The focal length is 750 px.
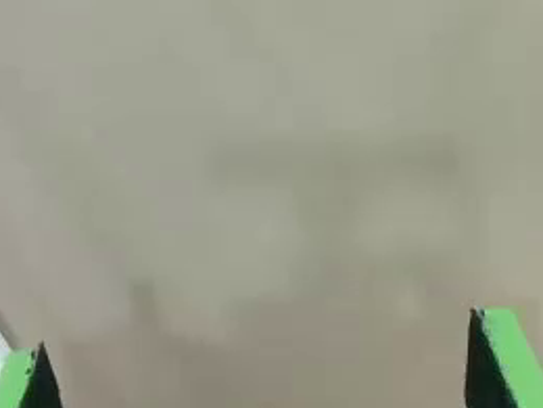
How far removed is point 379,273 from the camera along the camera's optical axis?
246mm

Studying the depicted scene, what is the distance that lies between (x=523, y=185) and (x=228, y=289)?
0.104m

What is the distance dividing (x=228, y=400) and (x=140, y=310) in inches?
1.67

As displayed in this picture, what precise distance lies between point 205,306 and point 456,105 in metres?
0.107

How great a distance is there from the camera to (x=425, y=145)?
246mm

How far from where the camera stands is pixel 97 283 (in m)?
0.254

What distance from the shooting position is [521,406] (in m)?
0.107

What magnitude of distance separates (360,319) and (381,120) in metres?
0.066

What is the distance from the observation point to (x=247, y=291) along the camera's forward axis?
9.81 inches

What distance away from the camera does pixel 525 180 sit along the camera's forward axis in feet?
0.795

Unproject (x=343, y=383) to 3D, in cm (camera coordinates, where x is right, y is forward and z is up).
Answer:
(2.4, 24.5, -6.0)

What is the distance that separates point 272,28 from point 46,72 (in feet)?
0.269

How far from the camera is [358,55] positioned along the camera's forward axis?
248mm

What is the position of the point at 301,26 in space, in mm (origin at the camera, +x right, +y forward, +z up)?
(11, 250, 60)

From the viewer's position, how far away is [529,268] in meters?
0.241

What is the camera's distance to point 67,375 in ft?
0.831

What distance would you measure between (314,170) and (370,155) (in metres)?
0.019

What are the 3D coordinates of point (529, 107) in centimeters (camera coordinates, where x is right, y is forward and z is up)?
(8.7, 24.3, 3.1)
